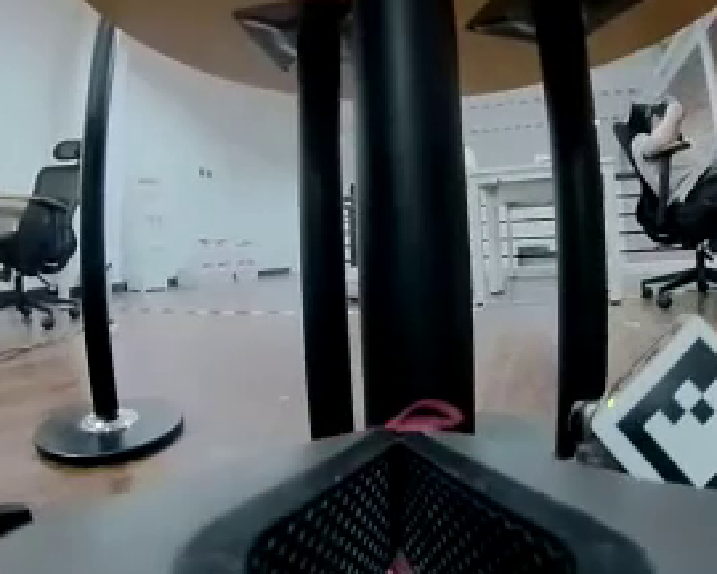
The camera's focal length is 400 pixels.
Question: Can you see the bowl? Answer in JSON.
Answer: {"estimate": false}

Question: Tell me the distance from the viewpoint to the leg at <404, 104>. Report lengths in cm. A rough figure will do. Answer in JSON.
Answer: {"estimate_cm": 22}

